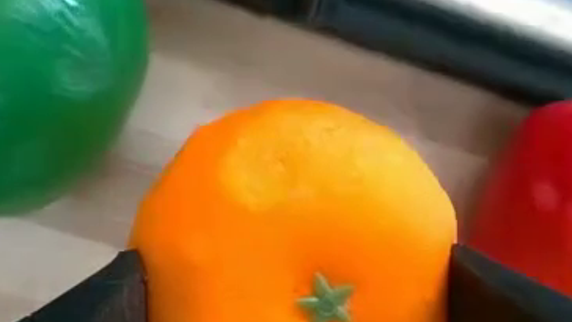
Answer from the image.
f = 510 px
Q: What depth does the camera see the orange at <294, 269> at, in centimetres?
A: Approximately 9.4 cm
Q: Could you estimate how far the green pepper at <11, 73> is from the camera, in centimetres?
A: Approximately 12.8 cm
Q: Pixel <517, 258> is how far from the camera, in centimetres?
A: Approximately 18.0 cm
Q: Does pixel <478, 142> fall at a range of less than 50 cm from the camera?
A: Yes
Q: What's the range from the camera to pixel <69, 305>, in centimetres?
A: Approximately 7.4 cm
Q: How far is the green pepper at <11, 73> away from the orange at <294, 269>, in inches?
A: Approximately 3.6 in
